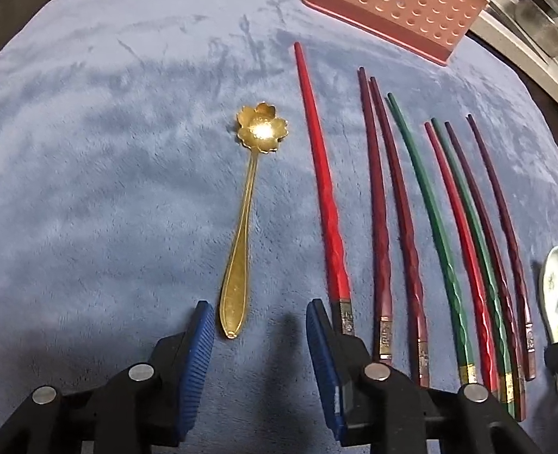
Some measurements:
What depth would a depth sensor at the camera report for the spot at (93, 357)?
10 cm
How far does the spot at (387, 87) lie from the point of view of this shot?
25 cm
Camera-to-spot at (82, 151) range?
14 cm
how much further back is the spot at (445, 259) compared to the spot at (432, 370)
3 cm
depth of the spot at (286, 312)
14 cm
